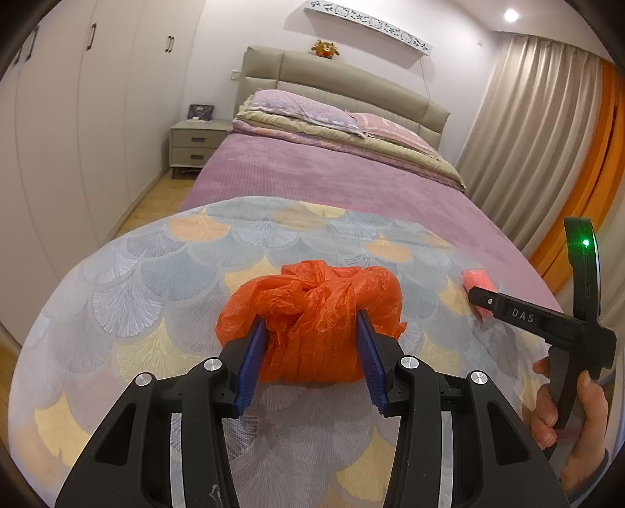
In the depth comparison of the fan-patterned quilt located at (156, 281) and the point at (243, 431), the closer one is the point at (243, 431).
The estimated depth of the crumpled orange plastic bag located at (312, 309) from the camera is 0.115 m.
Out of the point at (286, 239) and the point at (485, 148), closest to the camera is the point at (286, 239).
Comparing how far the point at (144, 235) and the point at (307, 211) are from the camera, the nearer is the point at (144, 235).
